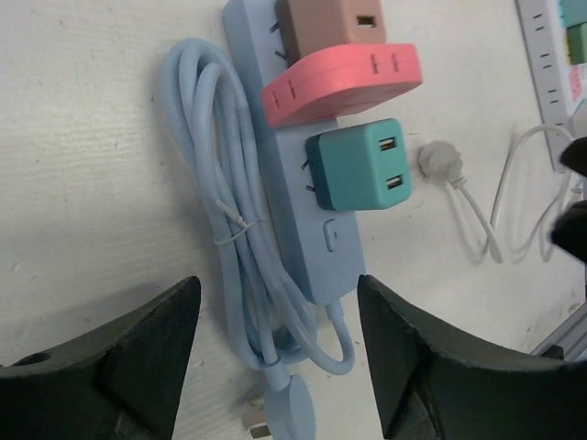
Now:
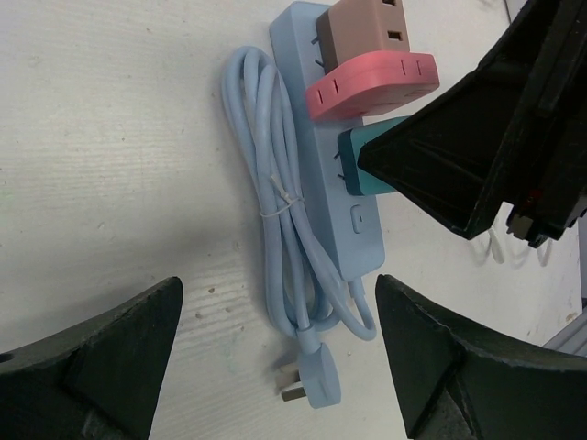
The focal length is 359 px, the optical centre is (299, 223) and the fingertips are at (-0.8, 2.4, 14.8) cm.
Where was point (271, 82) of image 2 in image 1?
[213, 85]
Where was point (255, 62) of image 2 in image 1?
[193, 61]
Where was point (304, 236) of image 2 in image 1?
[263, 264]
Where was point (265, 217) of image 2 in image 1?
[218, 244]
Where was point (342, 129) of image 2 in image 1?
[310, 133]
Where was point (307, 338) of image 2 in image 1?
[275, 373]
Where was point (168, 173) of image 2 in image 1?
[99, 198]
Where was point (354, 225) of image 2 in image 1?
[328, 242]
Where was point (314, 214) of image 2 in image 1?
[281, 231]
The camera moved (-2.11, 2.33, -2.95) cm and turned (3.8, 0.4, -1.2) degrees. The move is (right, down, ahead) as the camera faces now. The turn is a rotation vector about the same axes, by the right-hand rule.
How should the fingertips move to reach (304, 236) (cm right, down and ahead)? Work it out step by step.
In image 1: (263, 264)
Lens distortion: small
With the camera's turn undone = (263, 264) rotated by (-3.8, -0.4, 1.2) degrees = (259, 288)
Shift in y = 288 - 236 = 52 px
Pixels from centre = 288 - 223 = 65 px
Depth = (focal length * move down - pixels from centre * move ahead) / shift = (359 * 2.33 - 65 * (-2.95)) / 52 = (836.47 - (-191.75)) / 52 = 1028.22 / 52 = 19.8 cm
Right of the camera = (x - centre x) * depth / focal length = (304 - 299) * 19.8 / 359 = 0.3 cm
Down from the camera = (y - centre y) * depth / focal length = (236 - 223) * 19.8 / 359 = 0.7 cm
From the fingertips = (right, down, depth) - fingertips = (0.3, 0.7, 19.8) - (-0.8, 2.4, 14.8) = (1.1, -1.7, 5.0) cm
Between the fingers? no
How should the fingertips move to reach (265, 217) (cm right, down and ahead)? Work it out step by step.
In image 1: (218, 244)
Lens distortion: small
With the camera's turn undone = (218, 244) rotated by (-3.8, -0.4, 1.2) degrees = (214, 266)
Shift in x = 214 - 265 = -51 px
Pixels from centre = 214 - 299 = -85 px
Depth = (focal length * move right - pixels from centre * move ahead) / shift = (359 * (-2.11) - (-85) * (-2.95)) / (-51) = (-757.49 - 250.75) / (-51) = -1008.24 / (-51) = 19.8 cm
Right of the camera = (x - centre x) * depth / focal length = (265 - 299) * 19.8 / 359 = -1.9 cm
Down from the camera = (y - centre y) * depth / focal length = (217 - 223) * 19.8 / 359 = -0.3 cm
From the fingertips = (right, down, depth) - fingertips = (-1.9, -0.3, 19.8) - (-0.8, 2.4, 14.8) = (-1.1, -2.7, 5.0) cm
Between the fingers? no
